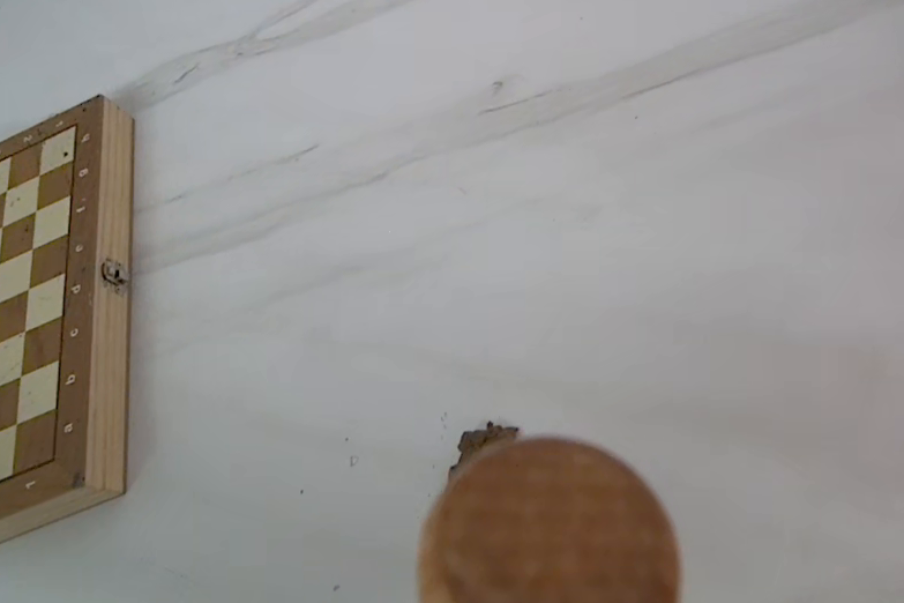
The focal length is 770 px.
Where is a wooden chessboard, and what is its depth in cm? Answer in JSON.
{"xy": [27, 335], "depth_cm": 43.7}
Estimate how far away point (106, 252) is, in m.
0.457
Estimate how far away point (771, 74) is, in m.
0.386
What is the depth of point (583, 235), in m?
0.384
